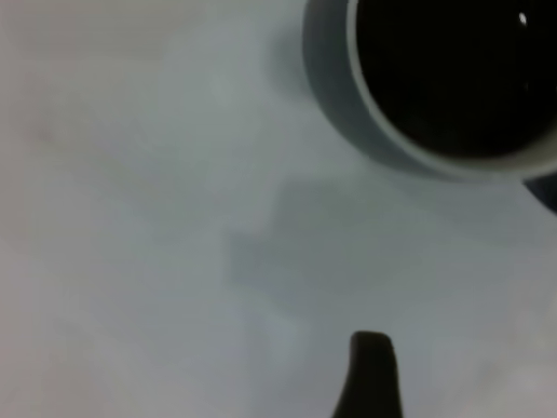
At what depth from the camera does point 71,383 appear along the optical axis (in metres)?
0.283

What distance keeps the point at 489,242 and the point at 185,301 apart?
13.2 cm

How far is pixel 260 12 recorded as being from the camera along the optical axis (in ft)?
0.857

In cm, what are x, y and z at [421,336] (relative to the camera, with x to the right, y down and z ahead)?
(6.2, 5.6, 28.6)

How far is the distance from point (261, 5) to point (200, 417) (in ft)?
0.575

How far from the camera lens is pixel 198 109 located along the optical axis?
26.6cm

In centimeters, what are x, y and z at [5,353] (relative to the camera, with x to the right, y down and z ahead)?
(-11.3, 6.0, 27.9)

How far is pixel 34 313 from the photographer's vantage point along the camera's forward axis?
0.277 m

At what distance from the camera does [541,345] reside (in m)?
0.289

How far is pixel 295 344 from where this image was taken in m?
0.284

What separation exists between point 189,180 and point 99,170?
0.036m

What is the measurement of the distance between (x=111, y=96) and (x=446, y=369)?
0.183 metres

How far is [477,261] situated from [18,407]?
0.204 metres

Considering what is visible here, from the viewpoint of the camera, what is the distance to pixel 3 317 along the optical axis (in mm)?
277

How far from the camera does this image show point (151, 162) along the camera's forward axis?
0.882 ft

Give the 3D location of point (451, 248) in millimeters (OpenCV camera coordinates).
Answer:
(74, 17, 280)

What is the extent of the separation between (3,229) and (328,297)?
0.136 metres

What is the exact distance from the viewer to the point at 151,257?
27.5 centimetres
